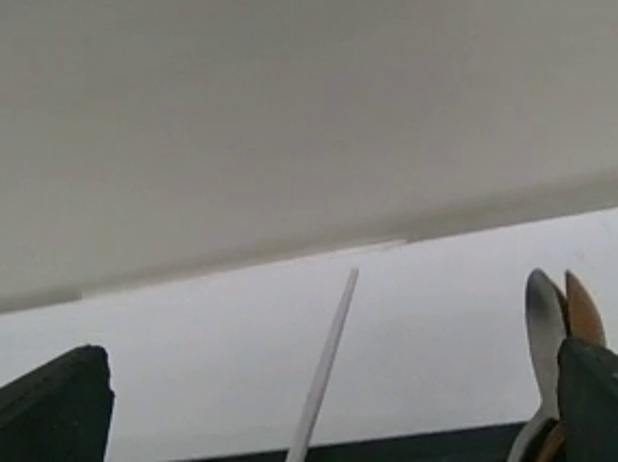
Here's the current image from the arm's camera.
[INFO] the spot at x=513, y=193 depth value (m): 0.534
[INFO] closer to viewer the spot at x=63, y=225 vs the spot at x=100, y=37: spot at x=100, y=37
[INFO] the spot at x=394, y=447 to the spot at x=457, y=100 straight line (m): 0.226
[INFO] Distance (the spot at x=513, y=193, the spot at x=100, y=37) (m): 0.263
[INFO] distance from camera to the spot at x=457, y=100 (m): 0.474
